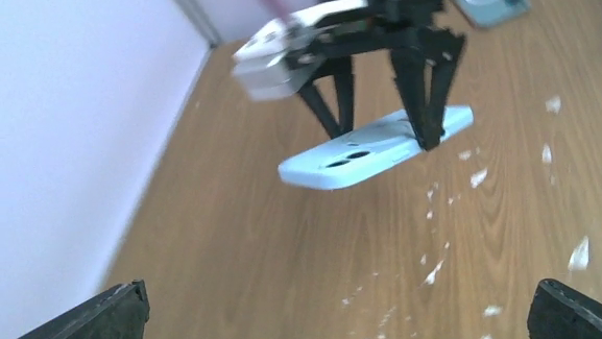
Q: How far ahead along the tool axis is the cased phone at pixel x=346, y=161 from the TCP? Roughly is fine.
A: 0.16 m
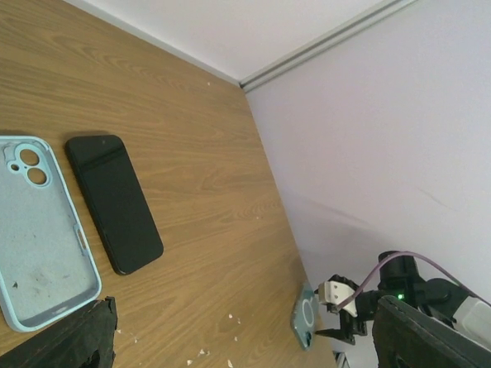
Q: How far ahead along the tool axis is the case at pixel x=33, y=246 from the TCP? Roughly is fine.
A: 0.15 m
